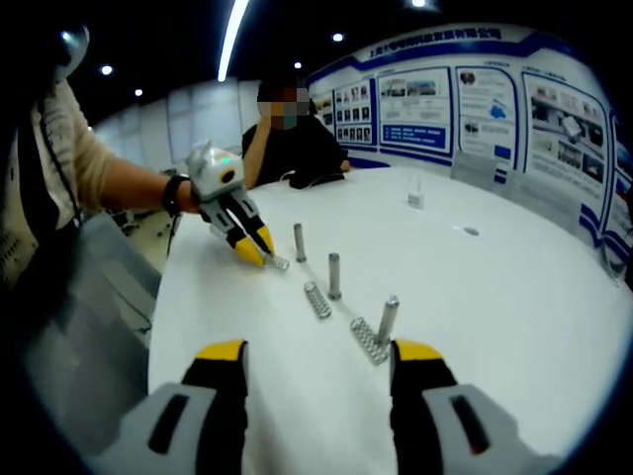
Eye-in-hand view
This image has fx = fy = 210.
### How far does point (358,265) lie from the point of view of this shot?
294 mm

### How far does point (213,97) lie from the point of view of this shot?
3047 mm

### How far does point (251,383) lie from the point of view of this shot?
146 mm

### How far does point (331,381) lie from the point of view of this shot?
149 mm

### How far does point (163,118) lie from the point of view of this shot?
2725 mm

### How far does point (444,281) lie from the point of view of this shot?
247 mm

